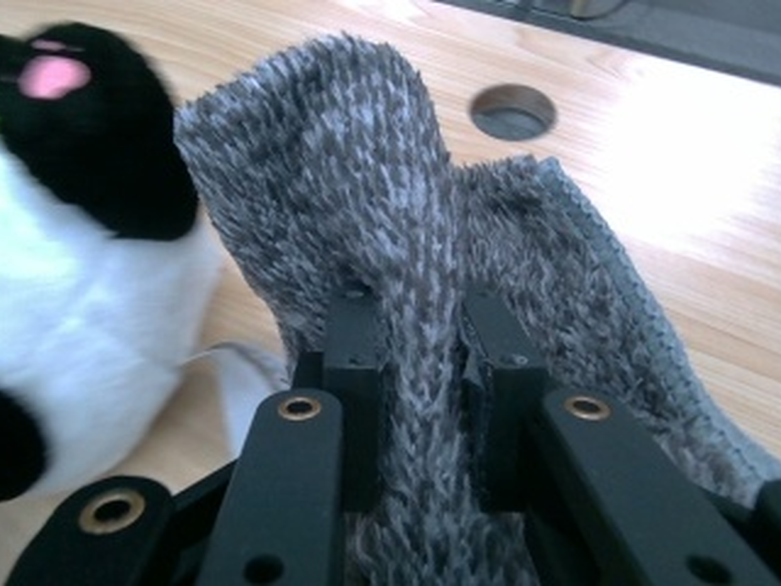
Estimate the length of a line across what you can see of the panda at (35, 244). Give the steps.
True span ≈ 14.1 cm
Endpoints: (35, 35), (35, 494)
Span in the image = 494 - 35 = 459 px
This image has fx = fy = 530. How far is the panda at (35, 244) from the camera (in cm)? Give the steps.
Distance = focal length · true span / span in the image = 530 · 14.1 / 459 = 16.3 cm
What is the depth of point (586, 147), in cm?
28.8
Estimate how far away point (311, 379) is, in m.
0.084
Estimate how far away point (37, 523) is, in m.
0.203
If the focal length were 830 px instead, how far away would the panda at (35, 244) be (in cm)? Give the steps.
Distance = focal length · true span / span in the image = 830 · 14.1 / 459 = 25.5 cm
